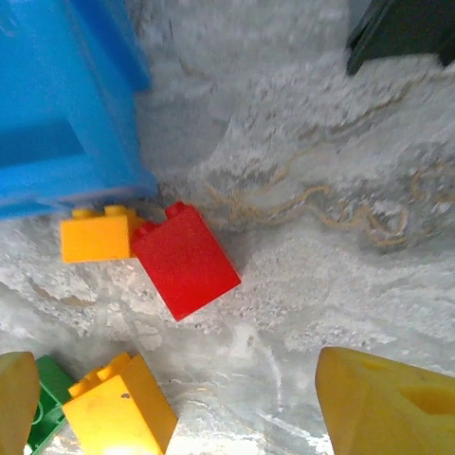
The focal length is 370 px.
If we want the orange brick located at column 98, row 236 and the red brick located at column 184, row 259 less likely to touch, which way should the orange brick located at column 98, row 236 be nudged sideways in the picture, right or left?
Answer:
left
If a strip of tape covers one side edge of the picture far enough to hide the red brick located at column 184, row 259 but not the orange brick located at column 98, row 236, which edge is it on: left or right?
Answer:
right
